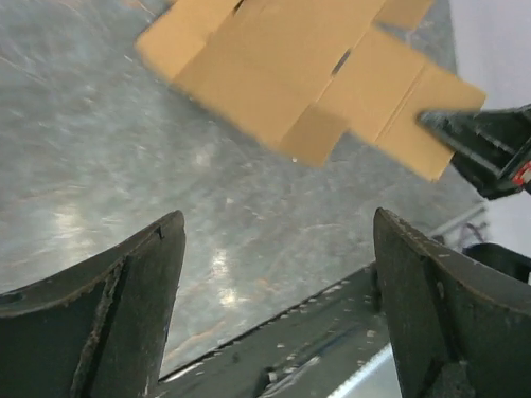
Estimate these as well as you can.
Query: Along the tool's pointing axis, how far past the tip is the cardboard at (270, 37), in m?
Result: 0.239
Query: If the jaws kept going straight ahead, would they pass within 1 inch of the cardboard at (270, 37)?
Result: No.
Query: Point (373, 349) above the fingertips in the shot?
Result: No.
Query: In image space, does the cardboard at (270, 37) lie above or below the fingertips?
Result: Above.
